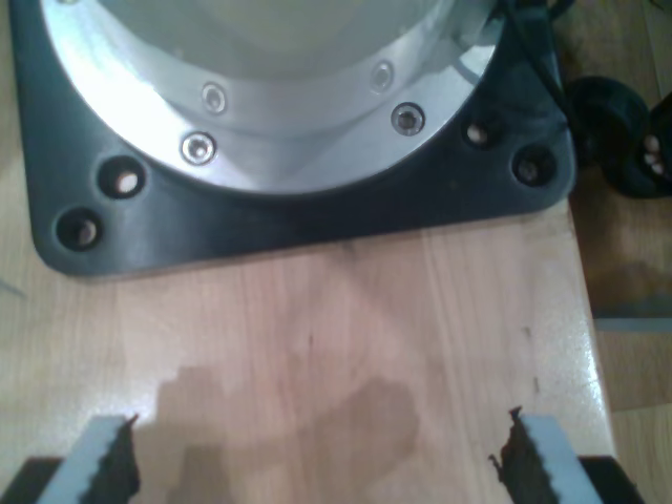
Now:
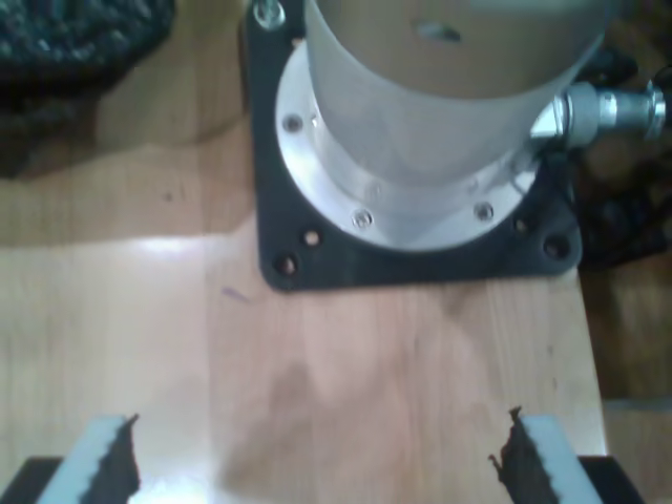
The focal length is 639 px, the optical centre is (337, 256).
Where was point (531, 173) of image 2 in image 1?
[489, 46]
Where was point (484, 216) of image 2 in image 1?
[410, 126]
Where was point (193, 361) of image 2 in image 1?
out of view
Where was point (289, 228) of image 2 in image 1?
[79, 171]
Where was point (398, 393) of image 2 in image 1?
[286, 425]
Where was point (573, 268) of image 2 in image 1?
[563, 198]
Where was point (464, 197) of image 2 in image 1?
[371, 96]
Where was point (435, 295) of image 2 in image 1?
[338, 260]
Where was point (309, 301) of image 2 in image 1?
[129, 289]
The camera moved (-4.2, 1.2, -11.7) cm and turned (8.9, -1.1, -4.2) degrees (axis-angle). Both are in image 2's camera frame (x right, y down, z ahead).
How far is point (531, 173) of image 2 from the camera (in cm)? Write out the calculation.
In image 1: (489, 46)
Lens distortion: small
With the camera's turn undone = (489, 46) rotated by (-8.9, 1.1, 4.2) degrees = (507, 162)
Disparity in x = 507 − 531 = -24 px
Pixels from centre = 507 − 337 = 170 px
Depth = (focal length × move right − pixels from centre × move ahead) ÷ disparity = (639 × (-4.2) − 170 × (-11.7)) ÷ (-24) = (-2683.8 − (-1989)) ÷ (-24) = -694.8 ÷ (-24) = 28.9 cm
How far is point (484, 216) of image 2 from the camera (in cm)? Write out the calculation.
In image 1: (410, 126)
Lens distortion: small
With the camera's turn undone = (410, 126) rotated by (-8.9, 1.1, 4.2) degrees = (427, 233)
Disparity in x = 427 − 484 = -57 px
Pixels from centre = 427 − 337 = 90 px
Depth = (focal length × move right − pixels from centre × move ahead) ÷ disparity = (639 × (-4.2) − 90 × (-11.7)) ÷ (-57) = (-2683.8 − (-1053)) ÷ (-57) = -1630.8 ÷ (-57) = 28.6 cm
